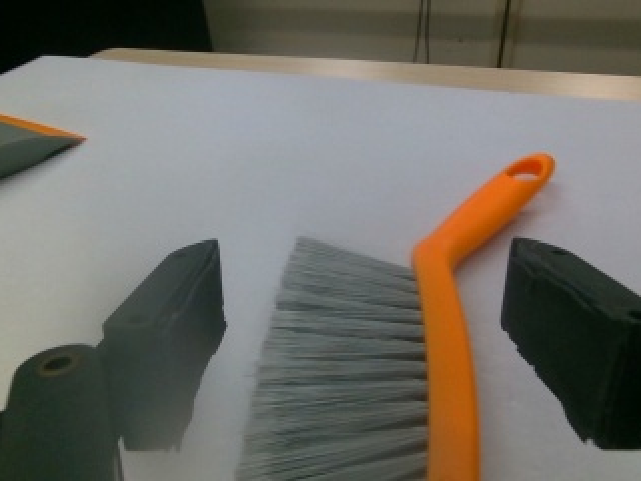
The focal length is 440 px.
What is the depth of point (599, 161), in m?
0.259
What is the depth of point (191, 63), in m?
0.551
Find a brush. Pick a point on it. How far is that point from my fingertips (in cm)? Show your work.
Where the fingertips would meet: at (358, 265), depth ≈ 11.2 cm
Brush: at (381, 361), depth ≈ 17.2 cm
Forward = object depth − fingertip depth = 17.2 − 11.2 = 6.0 cm
Right of the fingertips ≈ 1.4 cm
Down from the fingertips ≈ 4.2 cm
Distance = √(forward² + right² + down²) = √(6.0² + 1.4² + 4.2²) = 7.5 cm
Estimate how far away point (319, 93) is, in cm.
38.4
